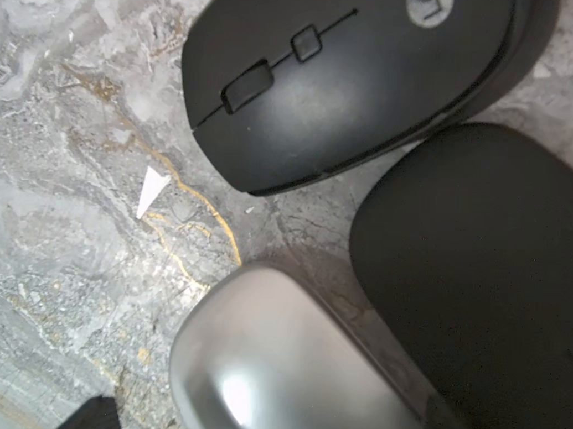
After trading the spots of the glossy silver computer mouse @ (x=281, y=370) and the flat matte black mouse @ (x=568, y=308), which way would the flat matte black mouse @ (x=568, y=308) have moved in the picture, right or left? left
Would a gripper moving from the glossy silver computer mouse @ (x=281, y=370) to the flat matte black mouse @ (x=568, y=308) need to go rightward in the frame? yes
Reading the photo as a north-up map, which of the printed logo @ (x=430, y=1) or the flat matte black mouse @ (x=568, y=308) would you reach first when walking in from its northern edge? the printed logo
